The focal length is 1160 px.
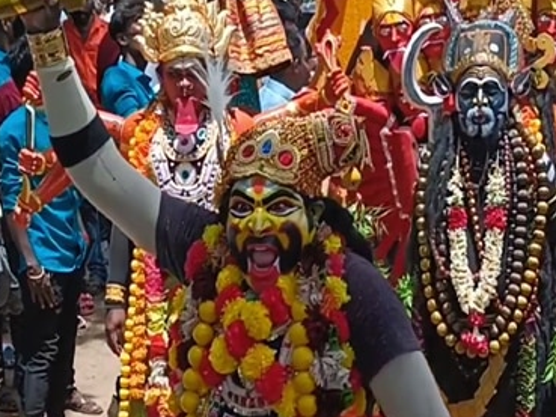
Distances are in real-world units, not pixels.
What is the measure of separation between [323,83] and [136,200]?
5.25ft

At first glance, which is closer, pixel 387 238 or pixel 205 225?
pixel 205 225

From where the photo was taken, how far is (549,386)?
4501 millimetres

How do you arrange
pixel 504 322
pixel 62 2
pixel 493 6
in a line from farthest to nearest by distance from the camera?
1. pixel 493 6
2. pixel 504 322
3. pixel 62 2

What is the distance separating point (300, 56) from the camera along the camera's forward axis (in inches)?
321

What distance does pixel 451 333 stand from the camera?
4.37 meters

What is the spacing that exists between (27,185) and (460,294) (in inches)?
96.8

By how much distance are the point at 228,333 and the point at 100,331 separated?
6.18 meters

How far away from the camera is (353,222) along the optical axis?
114 inches

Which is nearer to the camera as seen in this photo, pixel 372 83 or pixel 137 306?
pixel 137 306

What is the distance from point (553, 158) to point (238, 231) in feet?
7.66

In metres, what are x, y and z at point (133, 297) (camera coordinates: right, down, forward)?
(-0.60, 0.37, 4.83)

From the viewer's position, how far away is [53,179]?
5.78m

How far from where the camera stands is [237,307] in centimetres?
266

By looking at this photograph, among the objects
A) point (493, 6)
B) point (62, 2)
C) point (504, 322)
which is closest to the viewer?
point (62, 2)

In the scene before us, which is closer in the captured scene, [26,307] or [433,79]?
[433,79]

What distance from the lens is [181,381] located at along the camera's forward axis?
2773mm

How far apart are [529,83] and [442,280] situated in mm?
868

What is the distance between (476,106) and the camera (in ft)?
14.3

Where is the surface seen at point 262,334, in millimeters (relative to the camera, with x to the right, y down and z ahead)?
(-34, 290, 2640)

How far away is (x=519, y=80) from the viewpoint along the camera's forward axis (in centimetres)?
445

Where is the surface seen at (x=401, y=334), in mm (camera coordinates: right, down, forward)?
(283, 290, 2628)

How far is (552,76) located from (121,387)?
258 cm
